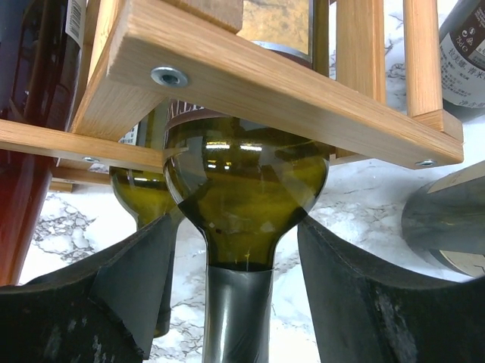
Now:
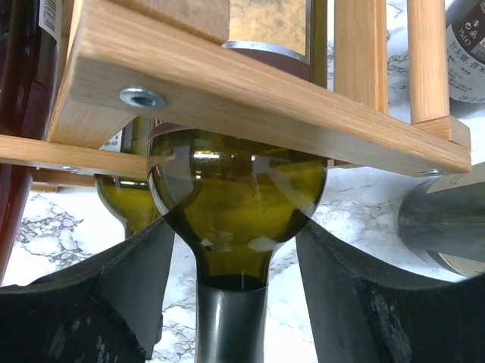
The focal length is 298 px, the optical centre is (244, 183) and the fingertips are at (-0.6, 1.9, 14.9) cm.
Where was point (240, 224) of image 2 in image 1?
[248, 210]
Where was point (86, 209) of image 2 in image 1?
[98, 209]
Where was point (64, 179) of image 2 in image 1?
[81, 177]
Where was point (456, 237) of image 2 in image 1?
[459, 235]
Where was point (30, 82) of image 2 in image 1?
[55, 86]
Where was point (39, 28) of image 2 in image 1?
[65, 35]
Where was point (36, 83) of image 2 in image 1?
[60, 85]
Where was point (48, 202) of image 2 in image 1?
[62, 202]
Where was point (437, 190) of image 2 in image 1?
[438, 189]
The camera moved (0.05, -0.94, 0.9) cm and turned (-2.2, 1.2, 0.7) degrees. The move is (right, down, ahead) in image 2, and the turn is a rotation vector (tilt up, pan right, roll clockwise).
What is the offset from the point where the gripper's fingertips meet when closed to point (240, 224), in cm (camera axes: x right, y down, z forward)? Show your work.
In image 1: (248, 210)
Lens distortion: small
Corrected for the turn = (248, 210) rotated by (2.2, -1.2, -0.7) degrees = (242, 198)
Parallax in y = 198 - 224 = -26 px
Pixels from centre = 198 - 183 = 15 px
Depth = (focal length * move down - pixels from centre * move ahead) / parallax = (298 * (-0.94) - 15 * 0.9) / (-26) = (-280.12 - 13.5) / (-26) = -293.62 / (-26) = 11.3 cm
Right of the camera = (x - centre x) * depth / focal length = (240 - 244) * 11.3 / 298 = -0.2 cm
Down from the camera = (y - centre y) * depth / focal length = (224 - 183) * 11.3 / 298 = 1.6 cm
From the fingertips = (right, down, depth) - fingertips = (-0.2, 1.6, 11.3) - (-0.6, 1.9, 14.9) = (0.4, -0.3, -3.6) cm
Would the fingertips close on that exact spot? no
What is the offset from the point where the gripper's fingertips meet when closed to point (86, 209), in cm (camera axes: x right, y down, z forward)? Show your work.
In image 1: (98, 209)
Lens distortion: small
Corrected for the turn = (98, 209) rotated by (2.2, -1.2, -0.7) degrees = (91, 200)
Parallax in y = 200 - 209 = -9 px, too small to triangulate
Estimated depth ≈ 30.4 cm
Right of the camera ≈ -16.3 cm
Down from the camera ≈ 2.7 cm
From the fingertips = (right, down, depth) - fingertips = (-16.3, 2.7, 30.4) - (-0.6, 1.9, 14.9) = (-15.7, 0.8, 15.5) cm
Would the fingertips close on that exact spot? no
